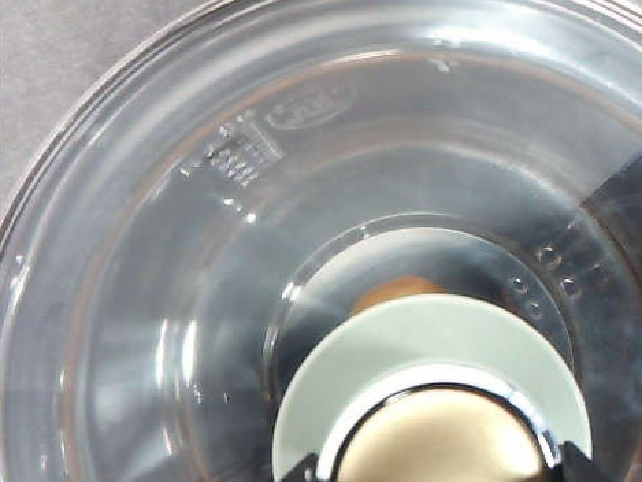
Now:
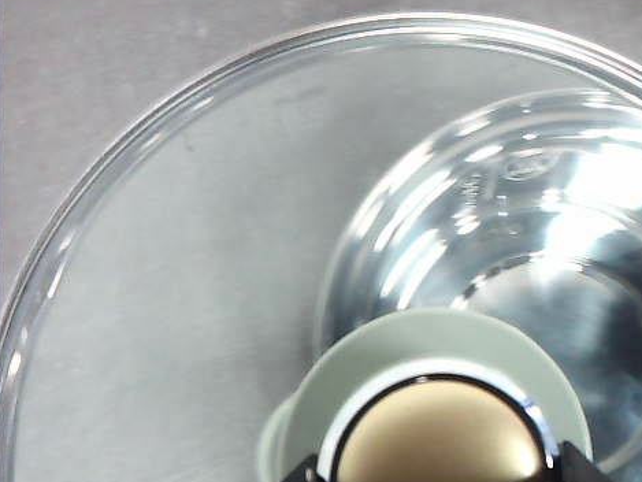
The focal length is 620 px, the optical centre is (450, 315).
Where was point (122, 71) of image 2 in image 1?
out of view
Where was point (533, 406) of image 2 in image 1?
moved
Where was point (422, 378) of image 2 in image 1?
moved
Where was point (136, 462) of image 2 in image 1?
out of view
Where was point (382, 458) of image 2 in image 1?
moved
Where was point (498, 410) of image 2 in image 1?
moved
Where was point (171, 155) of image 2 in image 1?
out of view
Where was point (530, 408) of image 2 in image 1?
moved
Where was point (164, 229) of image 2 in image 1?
out of view
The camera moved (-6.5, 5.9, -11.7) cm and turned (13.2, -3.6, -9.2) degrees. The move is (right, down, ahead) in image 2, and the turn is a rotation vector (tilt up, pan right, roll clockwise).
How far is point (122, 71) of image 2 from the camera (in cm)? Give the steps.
Match in image 1: out of view, so can't triangulate
Depth by eye ≈ 45.6 cm
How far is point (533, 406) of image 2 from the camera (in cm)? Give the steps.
Match in image 1: it moved, so can't triangulate
Depth by eye ≈ 11.3 cm
